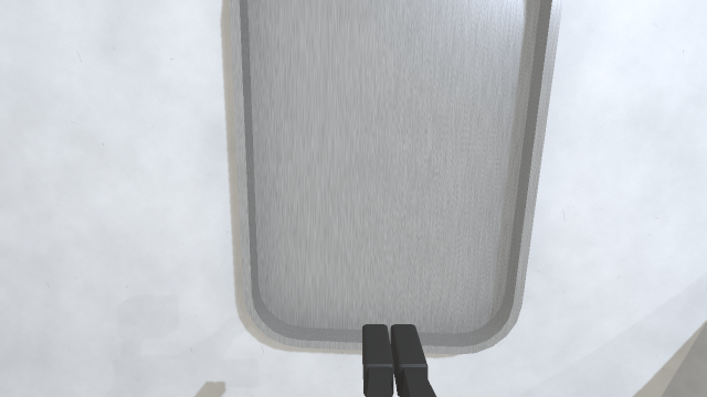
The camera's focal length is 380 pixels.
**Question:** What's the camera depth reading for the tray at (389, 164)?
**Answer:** I'd say 0.296 meters.

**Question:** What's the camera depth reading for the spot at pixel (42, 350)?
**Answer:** Looks like 0.351 meters.

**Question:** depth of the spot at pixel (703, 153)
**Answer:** It's about 0.288 meters away.

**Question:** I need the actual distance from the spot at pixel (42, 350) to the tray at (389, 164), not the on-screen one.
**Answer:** Roughly 0.363 meters.

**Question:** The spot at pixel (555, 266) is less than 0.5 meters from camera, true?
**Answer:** yep

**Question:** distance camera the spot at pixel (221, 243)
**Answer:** Approximately 0.320 meters.

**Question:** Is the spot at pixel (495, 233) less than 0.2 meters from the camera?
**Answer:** nope

